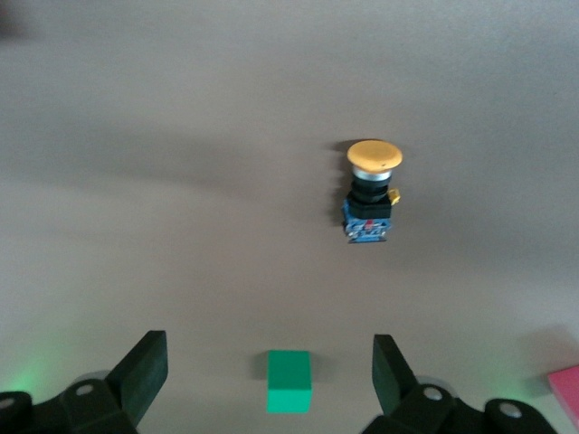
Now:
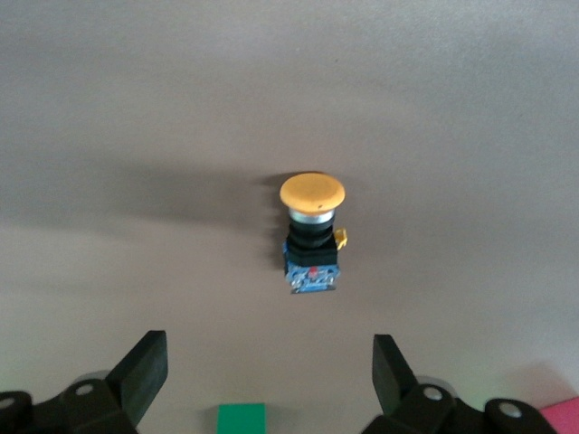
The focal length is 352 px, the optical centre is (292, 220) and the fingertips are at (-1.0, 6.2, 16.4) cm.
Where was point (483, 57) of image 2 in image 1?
[525, 42]
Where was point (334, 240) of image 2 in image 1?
[388, 198]
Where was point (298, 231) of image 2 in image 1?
[360, 188]
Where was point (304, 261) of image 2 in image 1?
[362, 214]
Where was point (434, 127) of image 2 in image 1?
[479, 102]
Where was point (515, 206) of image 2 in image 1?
[545, 175]
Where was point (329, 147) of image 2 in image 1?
[389, 119]
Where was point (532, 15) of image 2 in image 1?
[570, 6]
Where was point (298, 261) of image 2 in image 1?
[357, 214]
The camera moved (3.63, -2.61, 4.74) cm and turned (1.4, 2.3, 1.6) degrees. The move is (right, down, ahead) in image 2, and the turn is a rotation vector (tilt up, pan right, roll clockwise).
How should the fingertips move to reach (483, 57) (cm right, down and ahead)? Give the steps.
Match in image 1: (525, 42)
Lens distortion: small
With the camera's turn undone = (525, 42) rotated by (-1.4, -2.3, -1.6) degrees = (498, 51)
Disparity in x = 498 - 483 = 15 px
Pixels from centre = 498 - 292 = 206 px
Depth = (focal length * move right - pixels from centre * move ahead) / disparity = (352 * 3.63 - 206 * 4.74) / 15 = (1277.76 - 976.44) / 15 = 301.32 / 15 = 20.1 cm
Right of the camera ~ 11.1 cm
Down from the camera ~ -9.5 cm
Offset = (right, down, depth) - fingertips = (11.1, -9.5, 20.1) - (-1.0, 6.2, 16.4) = (12.1, -15.7, 3.7) cm
Would closing now pinch that exact spot? no
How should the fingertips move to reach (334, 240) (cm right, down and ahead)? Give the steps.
Match in image 1: (388, 198)
Lens distortion: small
With the camera's turn undone = (388, 198) rotated by (-1.4, -2.3, -1.6) degrees = (372, 204)
Disparity in x = 372 - 334 = 38 px
Pixels from centre = 372 - 292 = 80 px
Depth = (focal length * move right - pixels from centre * move ahead) / disparity = (352 * 3.63 - 80 * 4.74) / 38 = (1277.76 - 379.2) / 38 = 898.56 / 38 = 23.6 cm
Right of the camera = (x - centre x) * depth / focal length = (334 - 292) * 23.6 / 352 = 2.8 cm
Down from the camera = (y - centre y) * depth / focal length = (240 - 220) * 23.6 / 352 = 1.3 cm
Offset = (right, down, depth) - fingertips = (2.8, 1.3, 23.6) - (-1.0, 6.2, 16.4) = (3.8, -4.9, 7.2) cm
Would closing now pinch that exact spot? no
